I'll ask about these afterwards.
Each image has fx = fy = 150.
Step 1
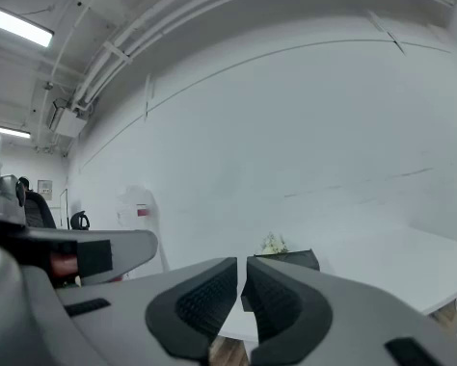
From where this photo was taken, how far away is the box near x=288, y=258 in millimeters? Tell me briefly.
483mm.
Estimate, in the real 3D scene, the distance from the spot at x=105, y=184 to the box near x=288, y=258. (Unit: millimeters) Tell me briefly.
Estimated: 2235mm.
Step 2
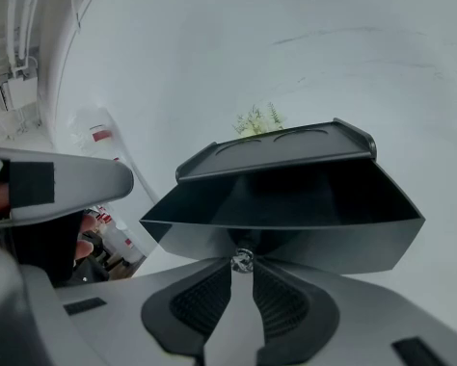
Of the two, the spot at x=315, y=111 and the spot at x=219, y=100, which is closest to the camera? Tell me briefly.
I'd say the spot at x=315, y=111.
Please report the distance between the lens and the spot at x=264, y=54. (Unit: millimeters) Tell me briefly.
366mm or so.
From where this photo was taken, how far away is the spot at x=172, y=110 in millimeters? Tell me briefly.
Close to 611mm.
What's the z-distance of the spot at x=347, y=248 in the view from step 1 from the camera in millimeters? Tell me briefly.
The camera is 611mm from the spot at x=347, y=248 in the view from step 1.
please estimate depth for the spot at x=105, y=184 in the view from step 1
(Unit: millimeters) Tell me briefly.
About 1667mm.
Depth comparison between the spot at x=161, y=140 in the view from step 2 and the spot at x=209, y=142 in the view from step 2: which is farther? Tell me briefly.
The spot at x=161, y=140 in the view from step 2 is further.
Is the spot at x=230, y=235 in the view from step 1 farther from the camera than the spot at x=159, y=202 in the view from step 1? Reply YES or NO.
NO.
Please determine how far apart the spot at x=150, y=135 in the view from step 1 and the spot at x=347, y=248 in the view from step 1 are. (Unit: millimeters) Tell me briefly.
About 1769mm.
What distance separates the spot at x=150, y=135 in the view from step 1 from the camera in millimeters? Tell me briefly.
Around 1303mm.
